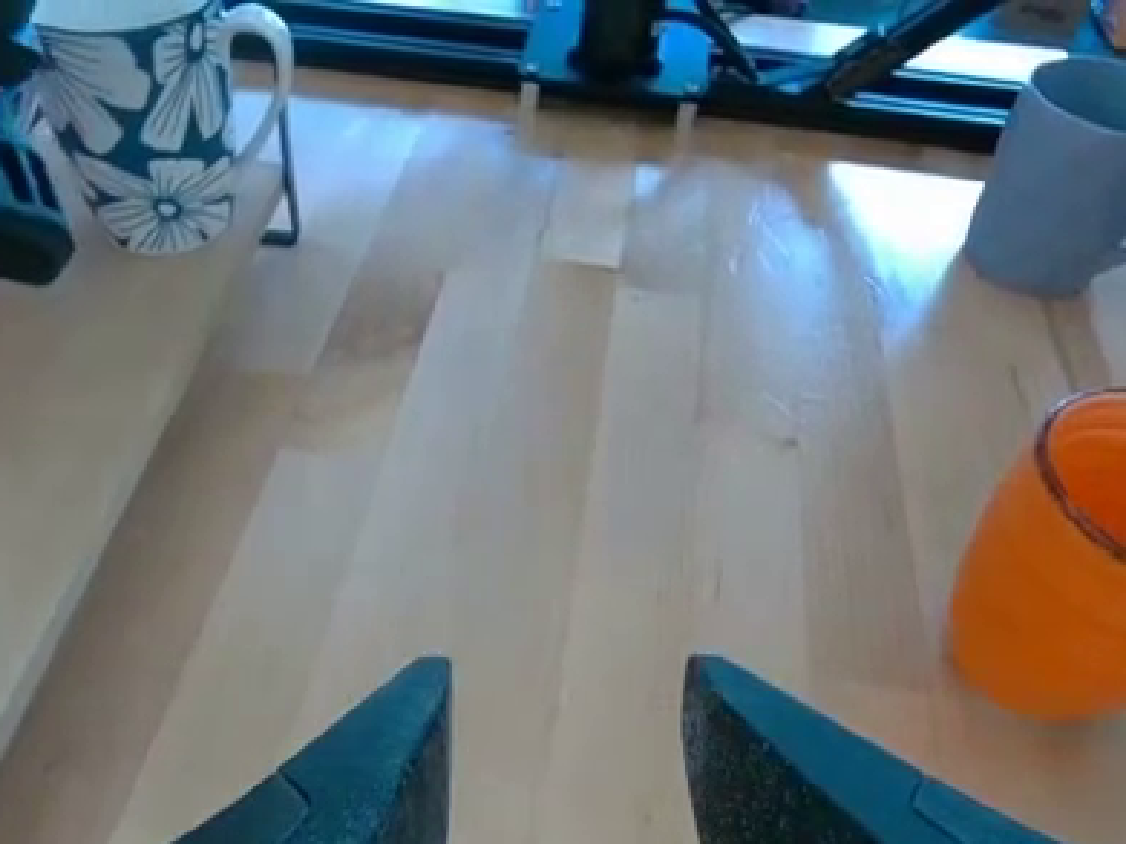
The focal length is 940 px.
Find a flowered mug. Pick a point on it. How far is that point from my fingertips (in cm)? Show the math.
Where the fingertips would meet: pixel (564, 692), depth ≈ 11.0 cm
Flowered mug: pixel (133, 82), depth ≈ 36.7 cm
Forward = object depth - fingertip depth = 36.7 - 11.0 = 25.7 cm
Right of the fingertips ≈ -14.6 cm
Down from the fingertips ≈ -19.6 cm
Straight-line distance = sqrt(forward^2 + right^2 + down^2) = sqrt(25.7^2 + (-14.6)^2 + (-19.6)^2) = 35.5 cm
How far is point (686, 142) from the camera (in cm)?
61.1
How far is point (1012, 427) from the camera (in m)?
0.452
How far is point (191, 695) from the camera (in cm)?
34.2
